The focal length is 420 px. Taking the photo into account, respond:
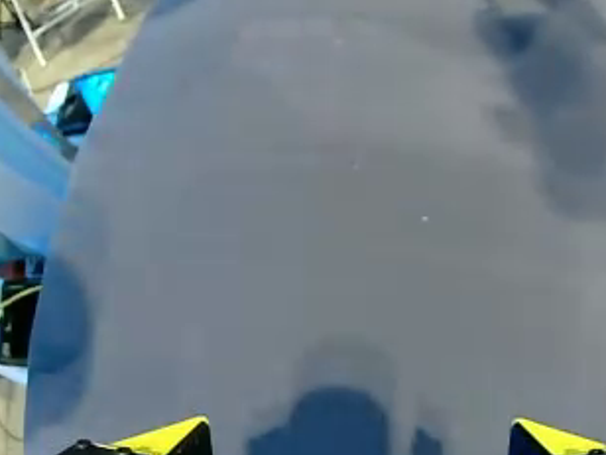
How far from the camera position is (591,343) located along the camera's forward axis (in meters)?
0.236

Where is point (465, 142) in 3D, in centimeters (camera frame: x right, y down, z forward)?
(12.4, -6.9, 30.2)

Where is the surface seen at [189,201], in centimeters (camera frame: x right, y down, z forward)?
(-8.7, -2.1, 31.2)

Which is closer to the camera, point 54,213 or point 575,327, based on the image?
point 575,327

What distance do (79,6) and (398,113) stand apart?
2.121m

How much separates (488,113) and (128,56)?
355 mm

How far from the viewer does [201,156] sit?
12.81 inches

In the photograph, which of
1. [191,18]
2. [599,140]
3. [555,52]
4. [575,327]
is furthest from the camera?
[191,18]

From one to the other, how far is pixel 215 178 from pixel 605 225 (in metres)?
0.310

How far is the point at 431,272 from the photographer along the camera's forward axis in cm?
27.0

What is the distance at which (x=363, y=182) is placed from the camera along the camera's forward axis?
0.983 ft

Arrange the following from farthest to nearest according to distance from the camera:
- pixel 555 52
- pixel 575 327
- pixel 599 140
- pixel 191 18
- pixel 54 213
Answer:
pixel 54 213 > pixel 191 18 > pixel 555 52 > pixel 599 140 > pixel 575 327

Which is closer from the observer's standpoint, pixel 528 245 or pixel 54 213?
pixel 528 245

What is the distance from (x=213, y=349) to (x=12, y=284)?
0.825m

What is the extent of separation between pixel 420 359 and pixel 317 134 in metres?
0.183

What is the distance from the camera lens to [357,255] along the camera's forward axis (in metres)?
0.281

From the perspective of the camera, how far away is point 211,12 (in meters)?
0.391

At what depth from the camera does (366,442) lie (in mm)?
237

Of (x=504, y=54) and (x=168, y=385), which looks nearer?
(x=168, y=385)

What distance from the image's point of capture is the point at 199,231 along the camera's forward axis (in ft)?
0.992

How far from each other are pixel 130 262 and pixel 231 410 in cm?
13.5

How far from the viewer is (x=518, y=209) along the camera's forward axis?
278 millimetres

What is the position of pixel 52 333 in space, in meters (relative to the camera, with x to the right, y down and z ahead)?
(-0.211, 0.079, 0.290)
